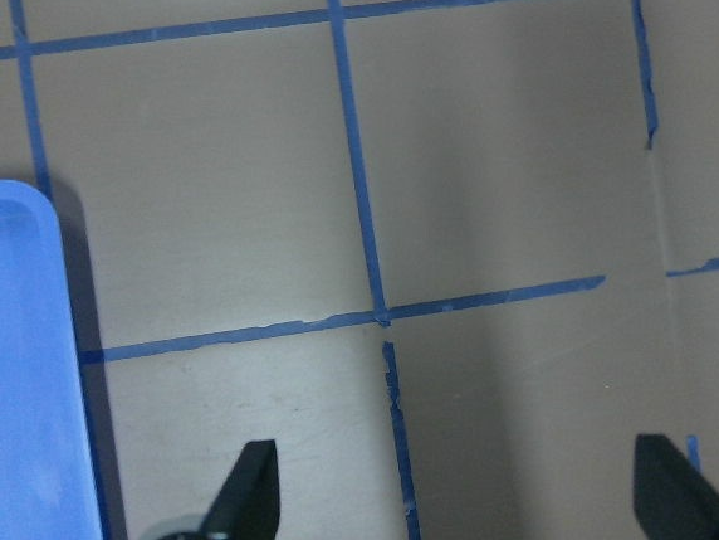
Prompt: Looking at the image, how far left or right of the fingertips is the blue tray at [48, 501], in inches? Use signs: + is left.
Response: 11.5

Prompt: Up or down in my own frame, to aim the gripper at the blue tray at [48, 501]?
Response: down

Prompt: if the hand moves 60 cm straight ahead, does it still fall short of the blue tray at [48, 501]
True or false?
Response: false

